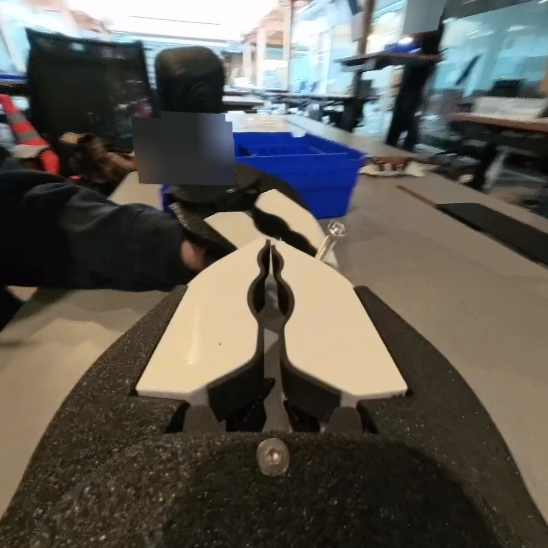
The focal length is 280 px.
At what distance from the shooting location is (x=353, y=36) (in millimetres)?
3075

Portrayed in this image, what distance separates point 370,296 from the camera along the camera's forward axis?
92 mm

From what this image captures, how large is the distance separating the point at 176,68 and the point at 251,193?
0.297 ft

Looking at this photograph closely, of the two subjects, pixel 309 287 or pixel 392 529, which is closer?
pixel 392 529

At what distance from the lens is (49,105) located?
1.171 meters

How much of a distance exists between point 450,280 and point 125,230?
35.5cm

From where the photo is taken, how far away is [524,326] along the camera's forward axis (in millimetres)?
265

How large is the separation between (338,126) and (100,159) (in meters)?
4.268

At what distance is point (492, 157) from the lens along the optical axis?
205.6 centimetres

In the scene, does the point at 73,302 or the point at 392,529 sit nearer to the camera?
the point at 392,529

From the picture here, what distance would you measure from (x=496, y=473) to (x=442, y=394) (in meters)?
0.015

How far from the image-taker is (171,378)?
0.066 m

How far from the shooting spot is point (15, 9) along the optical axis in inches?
187.94

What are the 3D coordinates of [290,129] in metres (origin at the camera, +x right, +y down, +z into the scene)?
(0.071, -0.623, 1.173)

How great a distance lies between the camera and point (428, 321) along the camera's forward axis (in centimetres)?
26.5

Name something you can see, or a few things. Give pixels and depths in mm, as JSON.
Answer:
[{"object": "person", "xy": [412, 89], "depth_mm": 3013}, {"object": "bolt", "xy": [327, 245], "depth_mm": 152}, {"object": "black mat strip", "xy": [516, 241], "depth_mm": 418}]

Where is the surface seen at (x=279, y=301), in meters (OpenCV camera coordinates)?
(0.002, 0.011, 0.110)

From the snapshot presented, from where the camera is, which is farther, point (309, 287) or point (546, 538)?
point (309, 287)
